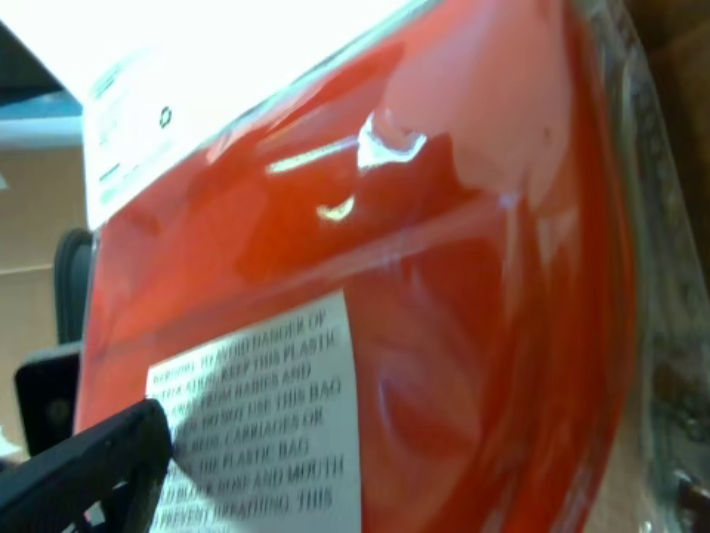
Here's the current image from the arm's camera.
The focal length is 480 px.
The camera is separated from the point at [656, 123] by 7.5 cm.
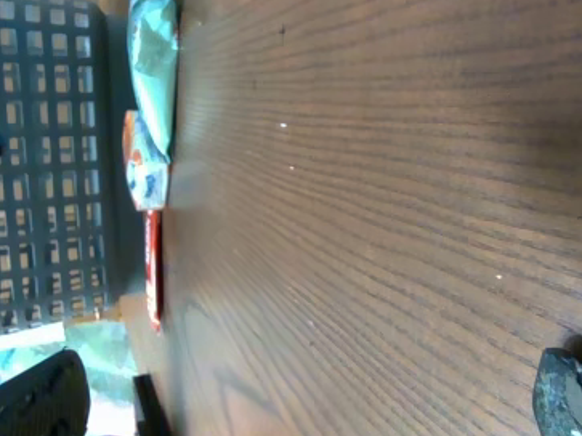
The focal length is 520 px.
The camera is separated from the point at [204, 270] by 35.0 cm.
